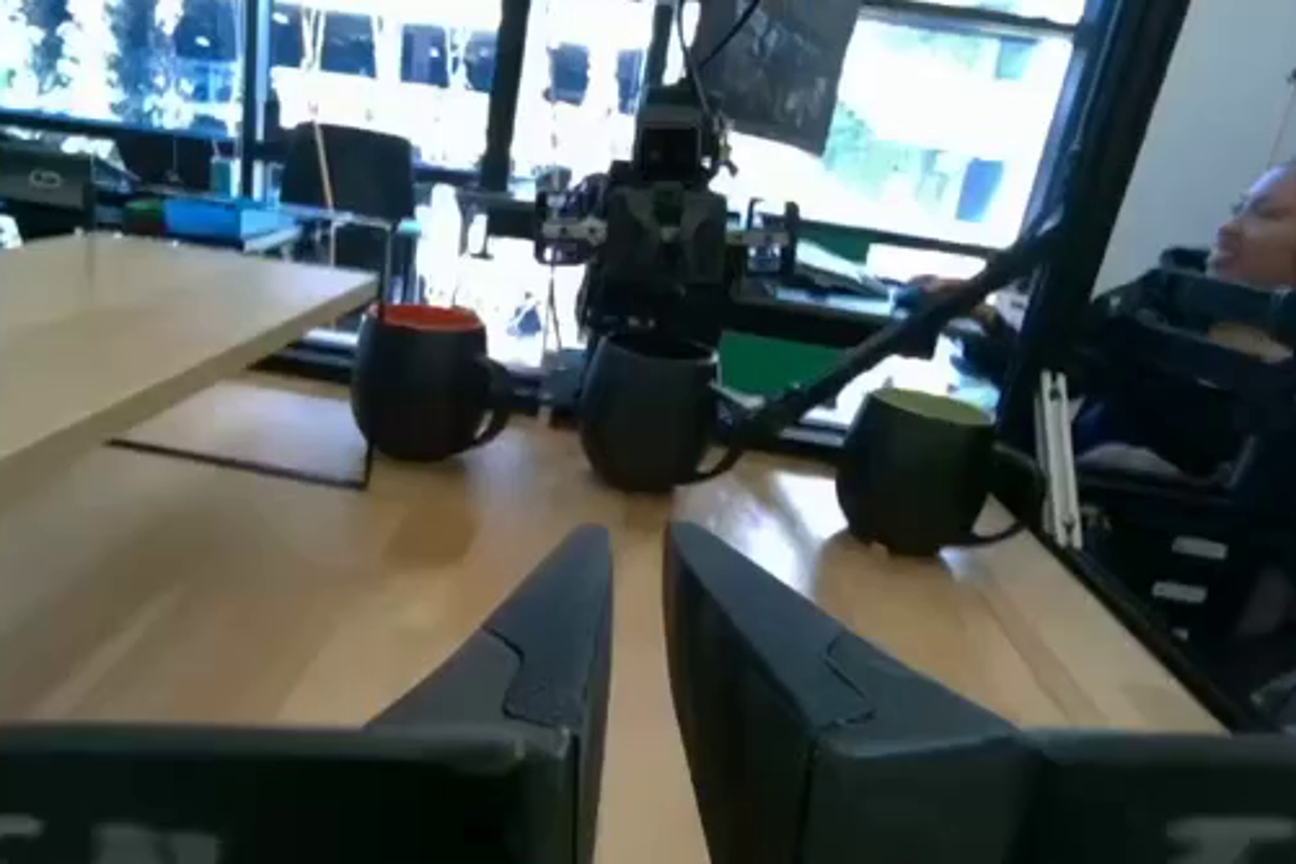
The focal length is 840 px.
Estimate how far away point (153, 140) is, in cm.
298.3
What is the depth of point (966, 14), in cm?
292.1
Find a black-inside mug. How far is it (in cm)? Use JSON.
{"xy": [653, 397], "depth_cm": 59.7}
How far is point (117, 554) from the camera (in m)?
0.453
